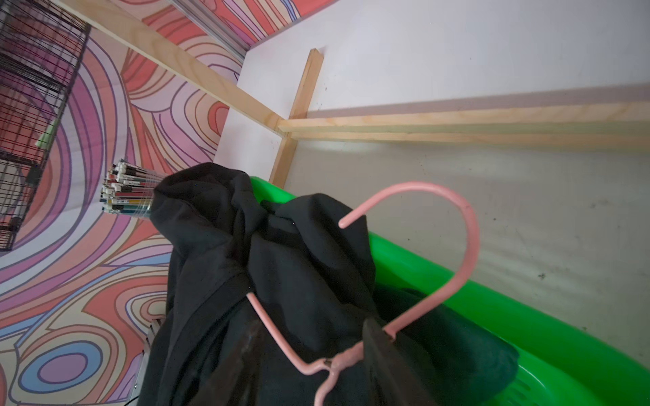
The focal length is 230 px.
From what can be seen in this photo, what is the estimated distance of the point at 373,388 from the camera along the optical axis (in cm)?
8.5

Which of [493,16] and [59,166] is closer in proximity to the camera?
[493,16]

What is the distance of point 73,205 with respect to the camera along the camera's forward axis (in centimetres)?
46.2

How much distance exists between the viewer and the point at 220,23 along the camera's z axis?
58.3 cm

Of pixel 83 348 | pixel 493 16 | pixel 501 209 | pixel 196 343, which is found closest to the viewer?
pixel 196 343

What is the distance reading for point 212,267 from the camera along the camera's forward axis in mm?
175

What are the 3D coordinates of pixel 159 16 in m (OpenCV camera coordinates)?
(-0.351, -0.396, 0.515)

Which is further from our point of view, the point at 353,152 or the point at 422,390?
the point at 353,152

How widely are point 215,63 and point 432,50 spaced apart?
56.4 cm

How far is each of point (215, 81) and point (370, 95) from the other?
19.8 centimetres

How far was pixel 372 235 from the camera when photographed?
151 mm

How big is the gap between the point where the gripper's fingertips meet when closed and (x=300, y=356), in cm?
4.1

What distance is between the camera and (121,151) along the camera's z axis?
1.648ft

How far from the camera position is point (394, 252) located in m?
0.140

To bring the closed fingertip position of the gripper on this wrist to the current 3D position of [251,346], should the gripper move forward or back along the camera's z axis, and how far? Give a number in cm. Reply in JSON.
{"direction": "back", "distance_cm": 2.1}

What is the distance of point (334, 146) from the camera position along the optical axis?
1.057ft

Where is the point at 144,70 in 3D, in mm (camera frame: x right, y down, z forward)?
(-382, -278, 511)

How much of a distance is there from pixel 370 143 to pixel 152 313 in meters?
0.668

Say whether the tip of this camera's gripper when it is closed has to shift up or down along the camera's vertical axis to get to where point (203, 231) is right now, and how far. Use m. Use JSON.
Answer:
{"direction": "up", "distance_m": 0.026}

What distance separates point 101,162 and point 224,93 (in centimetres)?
39.5

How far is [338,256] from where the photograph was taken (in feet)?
0.478

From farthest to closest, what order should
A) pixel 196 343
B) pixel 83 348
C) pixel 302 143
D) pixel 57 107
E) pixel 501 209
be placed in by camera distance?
pixel 83 348, pixel 57 107, pixel 302 143, pixel 501 209, pixel 196 343

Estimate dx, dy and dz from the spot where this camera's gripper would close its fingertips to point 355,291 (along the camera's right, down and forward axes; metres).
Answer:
(0.025, 0.000, 0.044)

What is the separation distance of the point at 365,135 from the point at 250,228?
0.166 m

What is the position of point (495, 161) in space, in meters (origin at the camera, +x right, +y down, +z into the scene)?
(0.160, -0.034, 0.200)

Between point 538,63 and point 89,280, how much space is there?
0.795 meters

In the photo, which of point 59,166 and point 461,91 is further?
point 59,166
